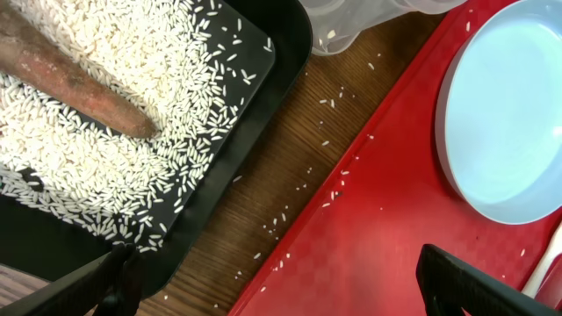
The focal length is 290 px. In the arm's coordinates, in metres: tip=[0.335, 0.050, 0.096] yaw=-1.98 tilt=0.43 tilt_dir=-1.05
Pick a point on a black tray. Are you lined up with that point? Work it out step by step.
Black tray: pixel (47, 247)
Spot straight below the gripper: (238, 190)
Offset right in the image ≈ -0.107 m
Offset up in the image ≈ -0.022 m
Image right, in the arm's axes = (cos(yaw), sin(yaw)) = (cos(-1.98), sin(-1.98)) = (-0.398, -0.917)
Image up, in the arm's axes = (-sin(yaw), cos(yaw)) = (0.917, -0.398)
Move = offset right * image right + offset up * image up = -0.107 * (-0.398, -0.917) + (-0.022) * (0.917, -0.398) = (0.022, 0.107) m
New position = tip + move = (0.335, 0.050) + (0.022, 0.107) = (0.357, 0.157) m
Length of the move = sqrt(0.022^2 + 0.107^2) = 0.109 m
Lined up (within 0.02 m)? 0.109 >= 0.02, so no
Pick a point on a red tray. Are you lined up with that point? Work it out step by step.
Red tray: pixel (354, 240)
Spot straight below the gripper: (238, 190)
Offset right in the image ≈ 0.092 m
Offset up in the image ≈ -0.046 m
Image right, in the arm's axes = (cos(yaw), sin(yaw)) = (cos(-1.98), sin(-1.98)) = (-0.398, -0.917)
Image up, in the arm's axes = (-sin(yaw), cos(yaw)) = (0.917, -0.398)
Move = offset right * image right + offset up * image up = 0.092 * (-0.398, -0.917) + (-0.046) * (0.917, -0.398) = (-0.079, -0.066) m
New position = tip + move = (0.335, 0.050) + (-0.079, -0.066) = (0.256, -0.016) m
Length of the move = sqrt((-0.079)^2 + (-0.066)^2) = 0.103 m
Lined up (within 0.02 m)? 0.103 >= 0.02, so no
